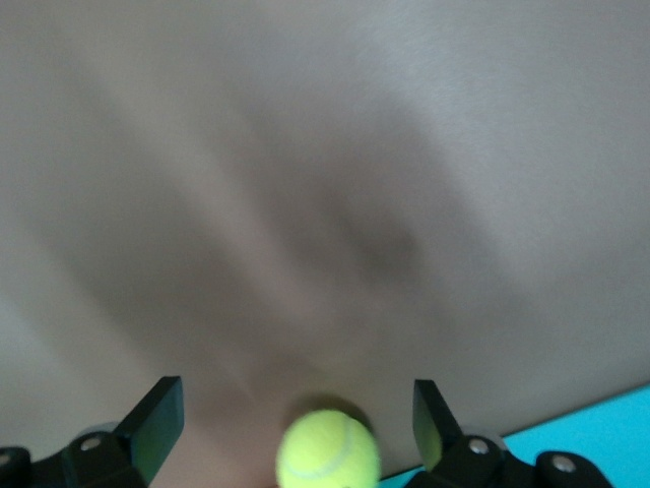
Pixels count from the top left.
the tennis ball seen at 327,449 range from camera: 9.6 in
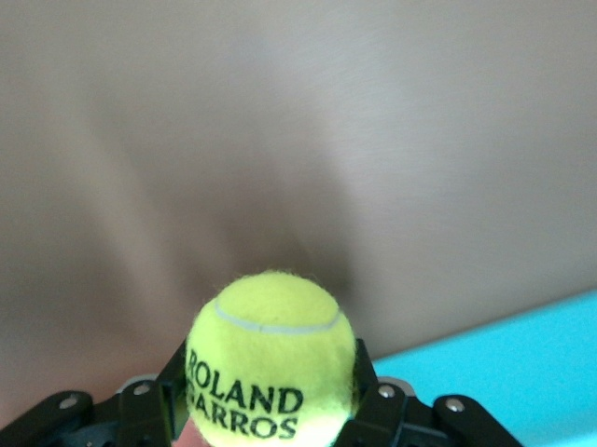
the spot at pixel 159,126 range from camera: 8.2 in
